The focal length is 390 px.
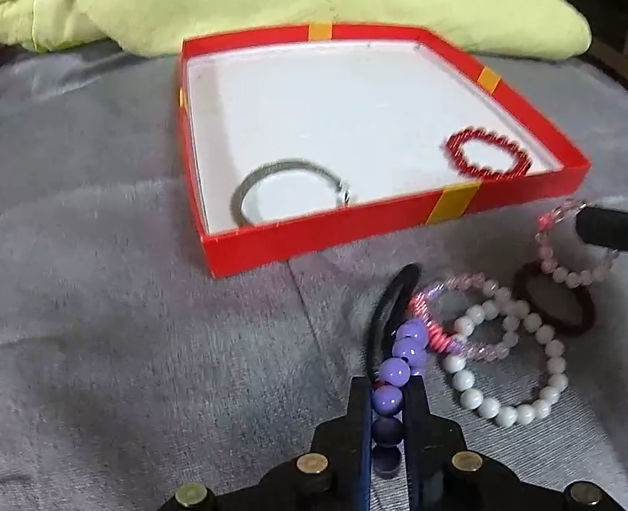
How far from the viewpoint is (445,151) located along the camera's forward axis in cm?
26.0

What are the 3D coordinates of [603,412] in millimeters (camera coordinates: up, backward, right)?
(-80, -147, 147)

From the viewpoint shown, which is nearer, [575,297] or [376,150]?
[575,297]

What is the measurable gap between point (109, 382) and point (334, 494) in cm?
12.9

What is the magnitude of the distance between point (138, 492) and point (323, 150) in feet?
0.730

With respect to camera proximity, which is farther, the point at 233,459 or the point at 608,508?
the point at 233,459

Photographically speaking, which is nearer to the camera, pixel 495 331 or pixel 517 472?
pixel 517 472

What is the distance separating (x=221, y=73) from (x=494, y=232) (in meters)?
0.274

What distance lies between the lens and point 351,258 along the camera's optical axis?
202 mm

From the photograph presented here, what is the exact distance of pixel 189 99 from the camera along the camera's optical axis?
296 millimetres

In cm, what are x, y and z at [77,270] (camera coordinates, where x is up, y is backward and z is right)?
(-0.5, -19.3, -13.7)

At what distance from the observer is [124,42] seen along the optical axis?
0.335 meters

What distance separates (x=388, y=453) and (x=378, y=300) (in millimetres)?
91

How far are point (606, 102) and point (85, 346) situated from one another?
0.642 meters

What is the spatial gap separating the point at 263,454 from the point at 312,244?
0.344ft

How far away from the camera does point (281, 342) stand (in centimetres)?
17.2

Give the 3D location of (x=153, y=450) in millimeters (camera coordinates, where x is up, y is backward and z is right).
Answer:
(-78, -136, -70)

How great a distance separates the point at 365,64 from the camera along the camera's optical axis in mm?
347

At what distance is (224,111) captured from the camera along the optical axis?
0.284m

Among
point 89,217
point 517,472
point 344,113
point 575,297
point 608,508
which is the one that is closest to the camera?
point 608,508

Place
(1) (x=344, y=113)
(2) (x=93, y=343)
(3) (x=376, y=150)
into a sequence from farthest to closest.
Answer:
(1) (x=344, y=113) > (3) (x=376, y=150) > (2) (x=93, y=343)

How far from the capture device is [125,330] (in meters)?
0.171

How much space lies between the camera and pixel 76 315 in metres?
0.174
